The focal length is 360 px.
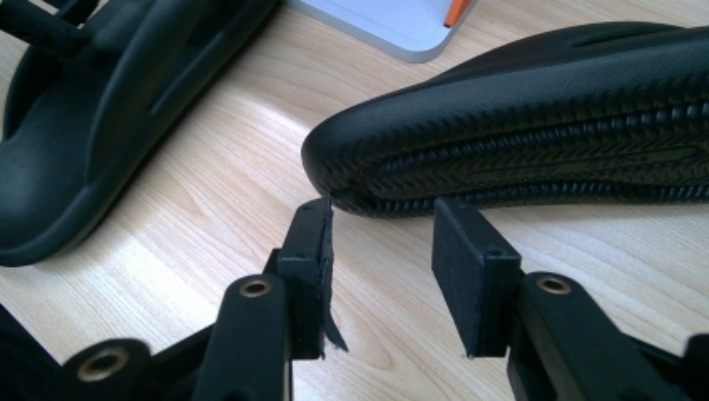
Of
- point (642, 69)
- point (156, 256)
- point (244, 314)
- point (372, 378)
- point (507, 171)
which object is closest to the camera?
point (244, 314)

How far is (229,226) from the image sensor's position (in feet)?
0.782

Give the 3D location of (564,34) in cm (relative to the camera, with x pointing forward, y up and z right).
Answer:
(16.0, 7.4, 9.3)

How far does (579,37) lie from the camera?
15.5 centimetres

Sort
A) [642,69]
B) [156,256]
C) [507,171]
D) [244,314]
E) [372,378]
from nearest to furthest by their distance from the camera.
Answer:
[244,314]
[642,69]
[507,171]
[372,378]
[156,256]

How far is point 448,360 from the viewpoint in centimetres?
20.2

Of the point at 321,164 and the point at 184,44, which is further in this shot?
the point at 184,44

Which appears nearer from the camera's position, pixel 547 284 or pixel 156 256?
pixel 547 284

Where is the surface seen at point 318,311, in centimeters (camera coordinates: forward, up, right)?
(7.6, -2.3, -0.7)

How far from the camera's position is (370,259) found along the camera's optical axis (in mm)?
223

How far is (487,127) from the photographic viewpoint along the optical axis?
0.151 m

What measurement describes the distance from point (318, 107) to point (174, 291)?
0.155m

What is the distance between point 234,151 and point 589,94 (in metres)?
0.209

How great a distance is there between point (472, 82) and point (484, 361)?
0.149 m

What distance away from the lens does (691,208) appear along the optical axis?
21.6 cm

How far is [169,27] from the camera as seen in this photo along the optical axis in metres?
0.215

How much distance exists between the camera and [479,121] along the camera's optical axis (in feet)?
0.490

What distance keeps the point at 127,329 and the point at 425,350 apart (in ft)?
0.596

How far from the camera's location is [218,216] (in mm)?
241

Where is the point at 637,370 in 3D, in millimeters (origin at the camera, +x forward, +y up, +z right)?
(49, -23, 39)

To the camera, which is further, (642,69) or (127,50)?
(127,50)

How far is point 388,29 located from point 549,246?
184 mm

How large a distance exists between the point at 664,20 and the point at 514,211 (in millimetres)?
185
